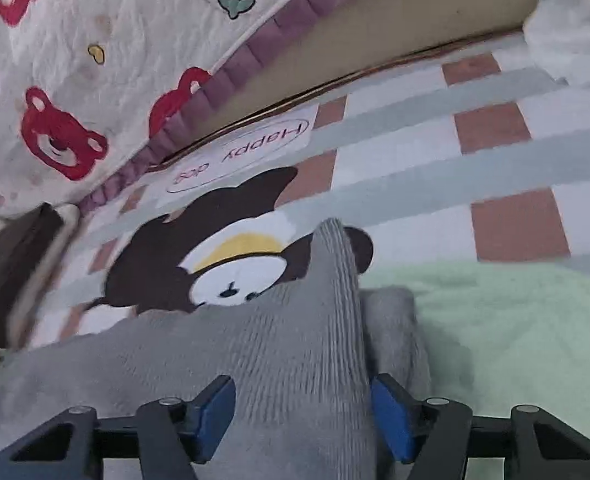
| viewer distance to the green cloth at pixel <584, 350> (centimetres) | 18.8 |
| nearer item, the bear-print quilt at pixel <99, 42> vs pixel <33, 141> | bear-print quilt at pixel <99, 42> |
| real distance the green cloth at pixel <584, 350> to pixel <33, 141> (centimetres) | 102.6 |
